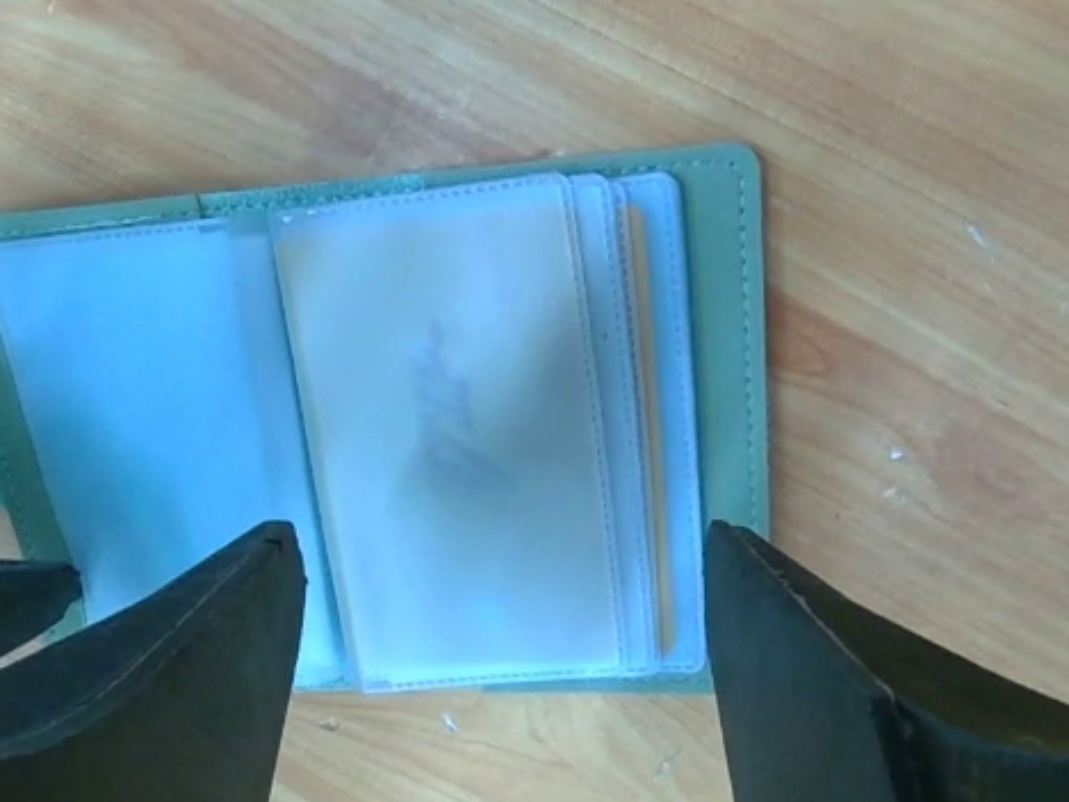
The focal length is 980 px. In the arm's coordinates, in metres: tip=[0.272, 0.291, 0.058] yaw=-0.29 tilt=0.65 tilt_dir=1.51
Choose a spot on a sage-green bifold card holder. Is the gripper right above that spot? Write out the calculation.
Sage-green bifold card holder: at (427, 365)
Where the gripper would land: (504, 483)
Gap right in the image: about -0.014 m
Gap up in the image: about 0.022 m
Image right, in the arm's axes = (cos(yaw), sin(yaw)) = (cos(-0.29), sin(-0.29)) = (0.958, -0.286)
Image up, in the arm's axes = (-sin(yaw), cos(yaw)) = (0.286, 0.958)
Move = gap right * image right + gap up * image up = -0.014 * (0.958, -0.286) + 0.022 * (0.286, 0.958) = (-0.007, 0.025) m
Goal = tip + move = (0.272, 0.291) + (-0.007, 0.025) = (0.265, 0.316) m
Length of the move = sqrt((-0.007)^2 + 0.025^2) = 0.026 m
Lined up (within 0.02 m)? 0.026 >= 0.02, so no
